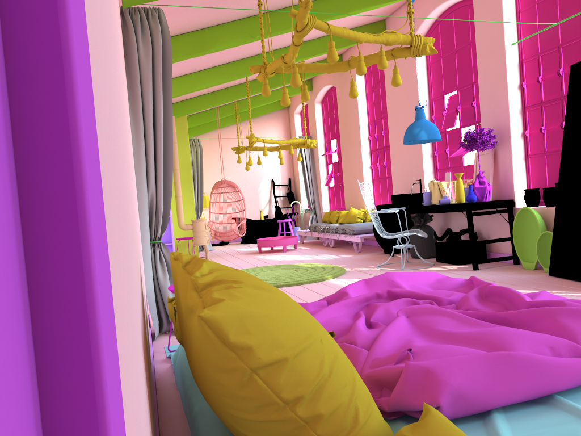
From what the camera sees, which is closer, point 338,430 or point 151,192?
point 338,430

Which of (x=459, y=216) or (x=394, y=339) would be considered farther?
(x=459, y=216)

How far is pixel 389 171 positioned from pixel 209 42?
4.83m

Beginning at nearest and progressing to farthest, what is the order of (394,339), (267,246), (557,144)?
(394,339)
(557,144)
(267,246)

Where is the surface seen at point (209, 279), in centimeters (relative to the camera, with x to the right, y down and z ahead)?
(-26, 18, 160)

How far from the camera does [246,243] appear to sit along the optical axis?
13454mm

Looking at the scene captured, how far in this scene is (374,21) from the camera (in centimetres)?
889

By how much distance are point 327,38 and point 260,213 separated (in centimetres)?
693

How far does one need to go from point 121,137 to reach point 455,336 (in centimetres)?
162

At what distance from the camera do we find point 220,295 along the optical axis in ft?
4.29

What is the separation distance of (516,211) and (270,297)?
18.5ft

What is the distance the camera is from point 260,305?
4.34 feet

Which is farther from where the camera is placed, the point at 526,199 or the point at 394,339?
the point at 526,199

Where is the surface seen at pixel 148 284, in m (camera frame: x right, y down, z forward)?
(-1.15, 0.49, 4.06)

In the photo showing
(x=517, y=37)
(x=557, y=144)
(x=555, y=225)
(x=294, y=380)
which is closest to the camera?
(x=294, y=380)

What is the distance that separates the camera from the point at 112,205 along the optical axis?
442 millimetres

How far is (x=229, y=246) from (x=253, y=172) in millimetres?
2558

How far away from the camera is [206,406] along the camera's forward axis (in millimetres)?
2033

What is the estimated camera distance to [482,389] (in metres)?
1.64

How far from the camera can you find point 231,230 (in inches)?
408

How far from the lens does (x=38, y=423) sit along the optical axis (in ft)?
0.57

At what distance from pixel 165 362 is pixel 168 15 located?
369 cm

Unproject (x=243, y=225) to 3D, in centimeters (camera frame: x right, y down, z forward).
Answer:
(-103, 3, 1094)
